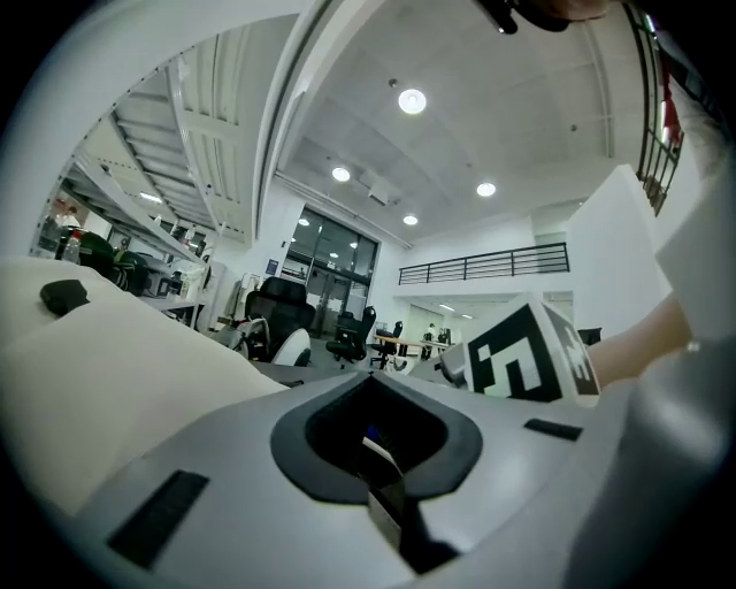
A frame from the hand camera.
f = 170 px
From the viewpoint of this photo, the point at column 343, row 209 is 601 cm away.
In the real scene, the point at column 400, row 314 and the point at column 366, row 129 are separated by 672 cm, point to point.
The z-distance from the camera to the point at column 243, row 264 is 432 cm.
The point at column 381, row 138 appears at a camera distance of 397 cm.
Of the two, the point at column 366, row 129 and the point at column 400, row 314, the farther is the point at column 400, row 314.
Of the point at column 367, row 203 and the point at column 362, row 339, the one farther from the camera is the point at column 367, row 203.
